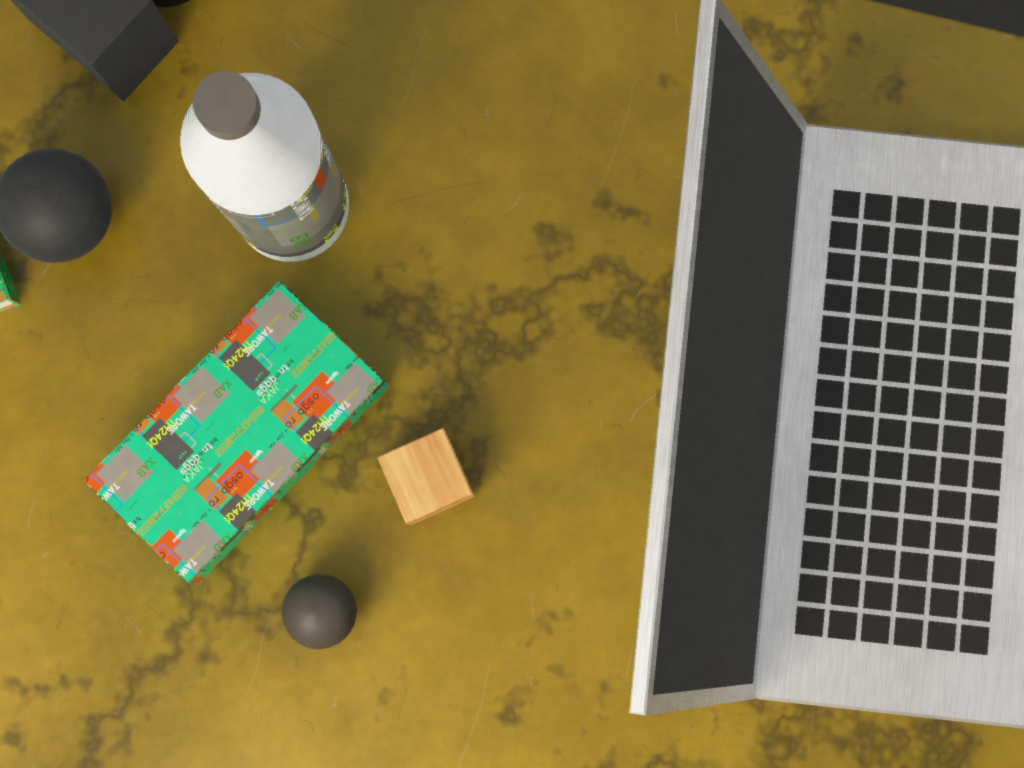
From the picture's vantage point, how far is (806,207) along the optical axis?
94.4 cm

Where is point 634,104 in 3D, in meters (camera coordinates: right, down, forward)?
(0.074, -0.170, 0.964)

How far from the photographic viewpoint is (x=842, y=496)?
92.3cm

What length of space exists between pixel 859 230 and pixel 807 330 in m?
0.068

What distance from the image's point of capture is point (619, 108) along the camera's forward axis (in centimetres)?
96.4

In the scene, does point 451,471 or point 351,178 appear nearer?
point 451,471

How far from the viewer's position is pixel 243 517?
90.2 centimetres

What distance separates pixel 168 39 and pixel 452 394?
274 millimetres

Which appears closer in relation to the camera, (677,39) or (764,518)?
(764,518)

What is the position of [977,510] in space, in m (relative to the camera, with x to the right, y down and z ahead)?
(0.270, 0.073, 0.922)

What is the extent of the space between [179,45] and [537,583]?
0.393 m

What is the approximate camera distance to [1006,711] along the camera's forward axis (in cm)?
90.9

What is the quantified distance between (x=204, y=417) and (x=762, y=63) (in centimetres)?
36.9

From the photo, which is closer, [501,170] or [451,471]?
[451,471]

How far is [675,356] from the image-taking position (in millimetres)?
740

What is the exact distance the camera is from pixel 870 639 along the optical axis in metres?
0.914

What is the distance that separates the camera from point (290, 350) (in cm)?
91.2
